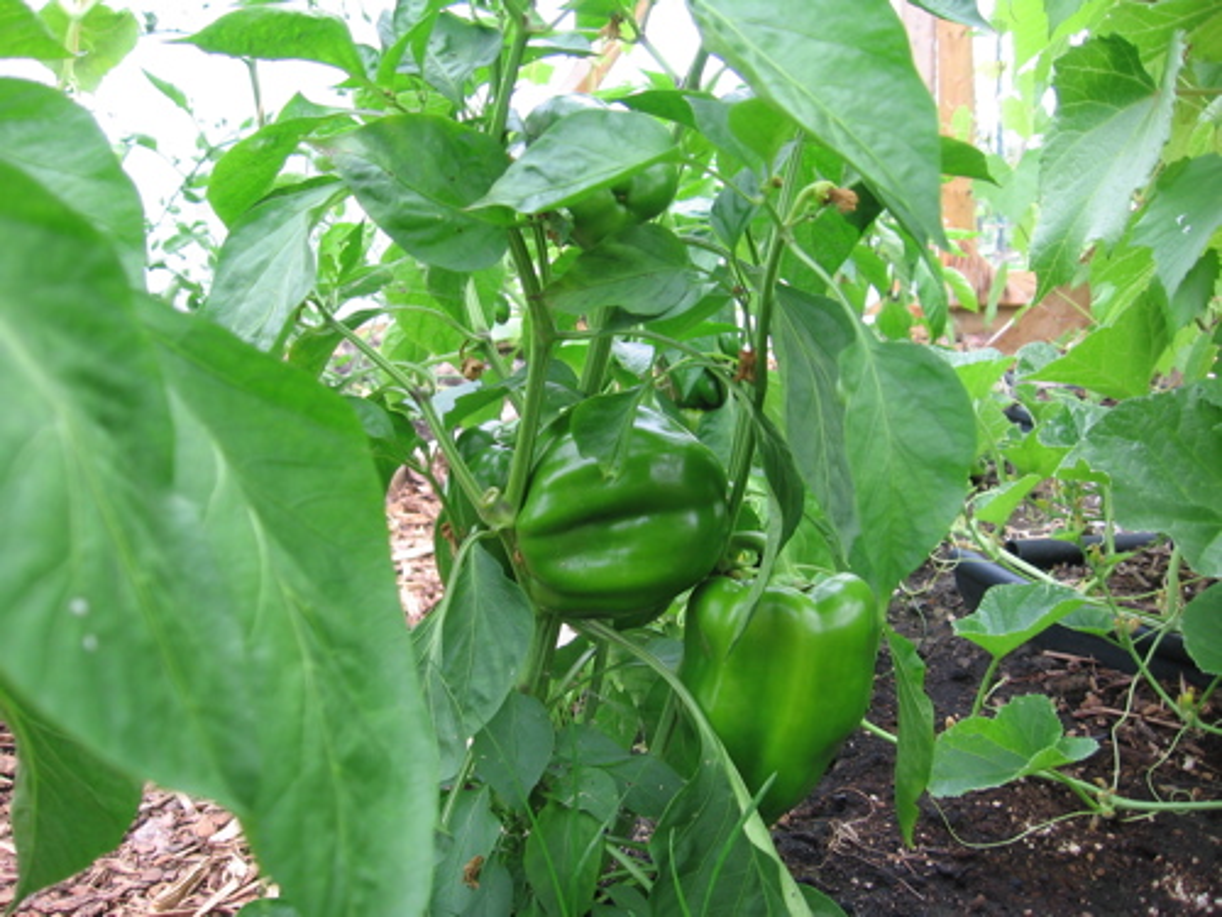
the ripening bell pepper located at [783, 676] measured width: 3.5 inches
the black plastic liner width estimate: 3.8 inches
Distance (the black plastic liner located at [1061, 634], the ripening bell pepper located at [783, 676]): 18.3 inches
